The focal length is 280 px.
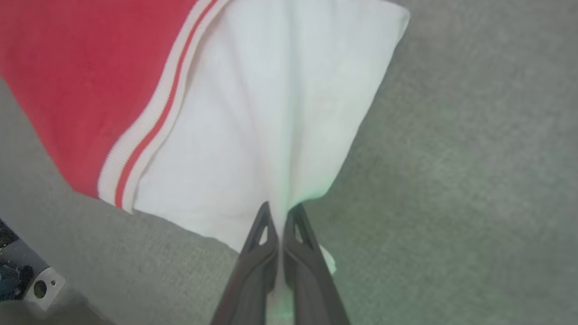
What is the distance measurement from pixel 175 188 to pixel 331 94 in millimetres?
87

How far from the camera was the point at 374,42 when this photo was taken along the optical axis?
0.417 feet

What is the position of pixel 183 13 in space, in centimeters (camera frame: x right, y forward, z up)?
(-5.3, 13.5, 7.5)

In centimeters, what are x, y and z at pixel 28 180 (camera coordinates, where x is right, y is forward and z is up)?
(-16.5, 16.4, -1.2)

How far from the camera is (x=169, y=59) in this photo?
0.445 ft

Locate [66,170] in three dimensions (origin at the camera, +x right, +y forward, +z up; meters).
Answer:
(-0.121, 0.143, -0.004)

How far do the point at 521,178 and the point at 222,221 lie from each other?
0.137m

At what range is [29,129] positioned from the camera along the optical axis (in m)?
0.163

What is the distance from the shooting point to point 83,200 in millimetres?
158

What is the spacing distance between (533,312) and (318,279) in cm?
12.4

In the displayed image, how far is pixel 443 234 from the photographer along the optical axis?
0.130 metres

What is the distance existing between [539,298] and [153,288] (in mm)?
190

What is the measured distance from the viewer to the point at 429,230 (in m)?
0.131

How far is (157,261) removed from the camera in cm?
15.2

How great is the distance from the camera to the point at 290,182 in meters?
0.114

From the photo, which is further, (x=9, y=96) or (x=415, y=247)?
(x=9, y=96)

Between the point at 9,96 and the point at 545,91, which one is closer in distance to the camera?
the point at 545,91

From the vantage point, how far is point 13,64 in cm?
14.9

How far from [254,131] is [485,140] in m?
0.104

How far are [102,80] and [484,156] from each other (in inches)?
7.56
